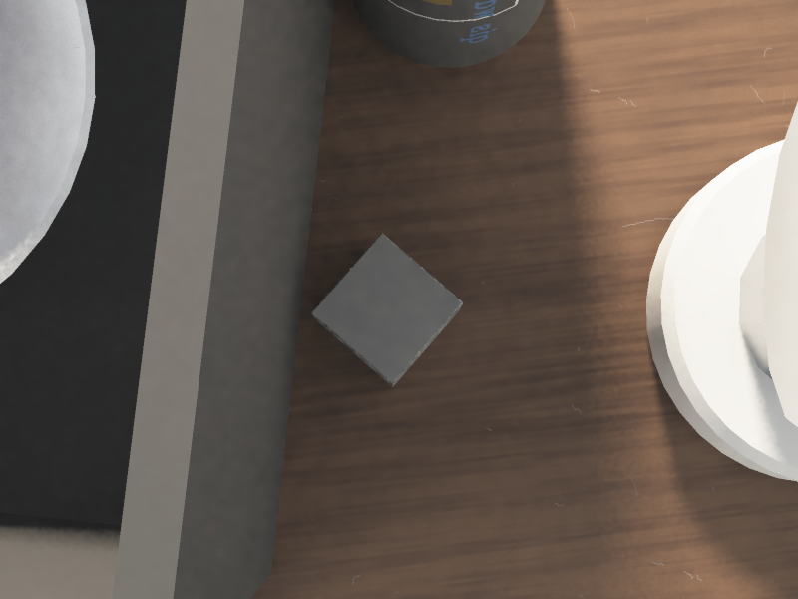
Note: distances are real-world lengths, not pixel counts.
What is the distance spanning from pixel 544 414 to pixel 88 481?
17.6 centimetres

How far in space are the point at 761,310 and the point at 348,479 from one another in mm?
166

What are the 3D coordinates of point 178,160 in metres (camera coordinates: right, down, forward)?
(-0.047, -0.030, 0.263)

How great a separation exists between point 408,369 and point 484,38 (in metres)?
0.128

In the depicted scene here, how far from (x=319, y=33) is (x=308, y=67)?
31 millimetres

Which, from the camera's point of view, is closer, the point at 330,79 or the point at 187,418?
the point at 187,418

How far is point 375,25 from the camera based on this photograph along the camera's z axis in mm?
470

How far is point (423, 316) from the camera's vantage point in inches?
17.39

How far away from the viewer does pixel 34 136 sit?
1.372ft

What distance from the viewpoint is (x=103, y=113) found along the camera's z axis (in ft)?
1.592

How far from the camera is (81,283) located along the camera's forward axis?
1.570 feet

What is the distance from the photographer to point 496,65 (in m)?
0.490

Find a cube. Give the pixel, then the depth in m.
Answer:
(387, 309), 0.442 m

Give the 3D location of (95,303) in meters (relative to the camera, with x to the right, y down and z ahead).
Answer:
(-0.117, 0.002, 0.478)

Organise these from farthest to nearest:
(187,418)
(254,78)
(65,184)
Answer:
(65,184) > (254,78) > (187,418)

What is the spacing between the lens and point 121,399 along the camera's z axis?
1.556 feet

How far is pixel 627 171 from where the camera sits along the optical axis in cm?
48.6
